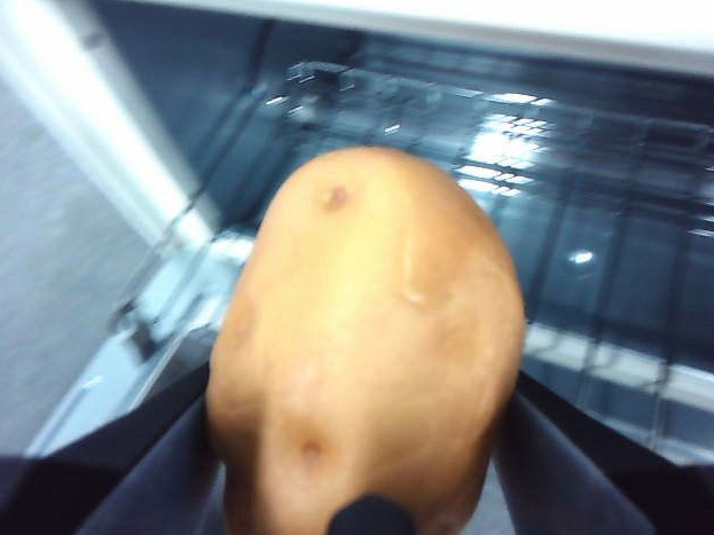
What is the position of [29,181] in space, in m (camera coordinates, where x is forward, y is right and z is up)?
(0.382, -0.239, 0.063)

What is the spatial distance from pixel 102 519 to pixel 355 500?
3.5 centimetres

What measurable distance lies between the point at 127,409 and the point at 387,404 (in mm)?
236

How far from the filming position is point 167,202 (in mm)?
247

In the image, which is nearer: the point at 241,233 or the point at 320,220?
the point at 320,220

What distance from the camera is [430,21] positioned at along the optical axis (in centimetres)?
10.5

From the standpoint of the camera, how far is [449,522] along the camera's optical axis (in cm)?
8.8

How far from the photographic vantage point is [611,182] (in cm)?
26.4

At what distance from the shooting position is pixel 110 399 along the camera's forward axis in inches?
10.92

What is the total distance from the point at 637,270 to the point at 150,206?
0.241 m

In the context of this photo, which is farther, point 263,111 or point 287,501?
point 263,111

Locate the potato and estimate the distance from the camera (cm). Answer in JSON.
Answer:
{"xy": [367, 344], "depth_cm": 7.9}

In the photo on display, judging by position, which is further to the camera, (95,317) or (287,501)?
(95,317)

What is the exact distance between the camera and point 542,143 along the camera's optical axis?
0.272 meters

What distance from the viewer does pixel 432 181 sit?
0.094 metres

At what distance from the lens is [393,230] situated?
0.085 m

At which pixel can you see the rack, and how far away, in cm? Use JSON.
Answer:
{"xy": [607, 163], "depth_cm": 26.5}

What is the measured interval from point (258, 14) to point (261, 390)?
0.090m

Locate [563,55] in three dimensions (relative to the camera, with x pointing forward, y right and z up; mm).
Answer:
(107, 43, 44)
